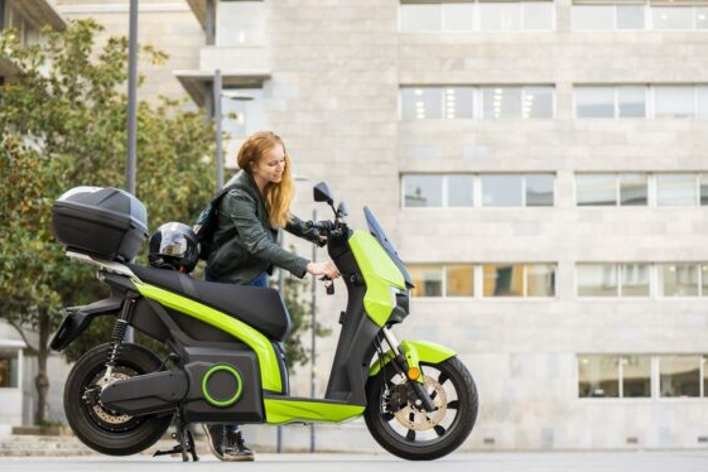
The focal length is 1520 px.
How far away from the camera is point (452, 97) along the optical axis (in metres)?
54.0

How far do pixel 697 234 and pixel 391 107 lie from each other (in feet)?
38.1

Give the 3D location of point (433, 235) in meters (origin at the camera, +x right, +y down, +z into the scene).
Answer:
(2.78, -0.02, 53.03)

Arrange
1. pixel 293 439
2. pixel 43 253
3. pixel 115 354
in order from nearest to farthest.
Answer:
1. pixel 115 354
2. pixel 43 253
3. pixel 293 439

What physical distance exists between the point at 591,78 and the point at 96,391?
4752 cm

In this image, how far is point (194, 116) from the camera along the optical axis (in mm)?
39754

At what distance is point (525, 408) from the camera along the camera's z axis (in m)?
51.8

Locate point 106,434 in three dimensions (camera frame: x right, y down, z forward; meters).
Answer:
(-1.23, 0.99, 7.53)

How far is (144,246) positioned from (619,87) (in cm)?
2348

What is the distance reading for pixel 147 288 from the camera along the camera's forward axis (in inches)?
304

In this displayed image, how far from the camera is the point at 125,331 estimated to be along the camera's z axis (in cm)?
759

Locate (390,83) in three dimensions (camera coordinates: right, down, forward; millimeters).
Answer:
(1280, -5320, 53143)

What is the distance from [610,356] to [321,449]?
10.7 m

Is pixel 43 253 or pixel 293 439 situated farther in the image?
pixel 293 439

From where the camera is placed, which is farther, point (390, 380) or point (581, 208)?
point (581, 208)

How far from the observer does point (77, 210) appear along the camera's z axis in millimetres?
7683

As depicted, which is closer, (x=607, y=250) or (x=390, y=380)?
(x=390, y=380)

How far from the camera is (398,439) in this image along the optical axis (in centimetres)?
785

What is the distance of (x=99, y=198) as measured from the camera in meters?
7.71

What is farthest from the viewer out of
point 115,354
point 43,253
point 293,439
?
point 293,439

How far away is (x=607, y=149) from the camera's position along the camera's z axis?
53.5m

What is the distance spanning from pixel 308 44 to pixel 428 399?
4626 cm

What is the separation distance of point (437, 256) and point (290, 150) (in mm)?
6416
